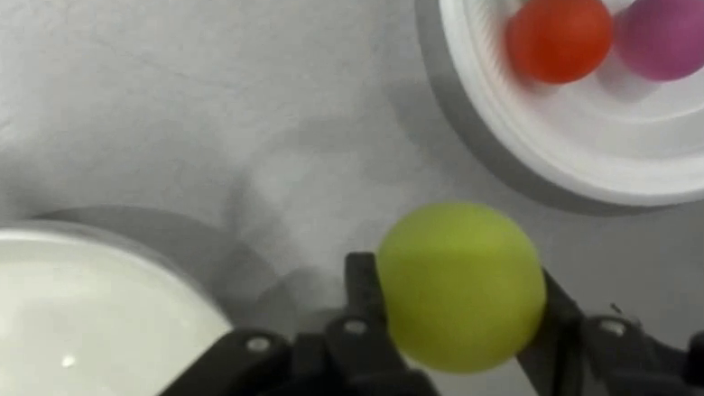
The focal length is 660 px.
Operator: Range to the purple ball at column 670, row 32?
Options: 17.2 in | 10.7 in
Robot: 10.7 in
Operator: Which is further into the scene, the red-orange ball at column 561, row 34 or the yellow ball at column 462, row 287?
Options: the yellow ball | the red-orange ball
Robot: the red-orange ball
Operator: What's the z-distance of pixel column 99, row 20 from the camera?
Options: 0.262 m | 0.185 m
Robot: 0.262 m
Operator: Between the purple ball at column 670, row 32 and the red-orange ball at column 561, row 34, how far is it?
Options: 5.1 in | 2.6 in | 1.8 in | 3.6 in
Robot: 1.8 in
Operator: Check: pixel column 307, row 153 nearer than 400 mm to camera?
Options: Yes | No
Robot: Yes
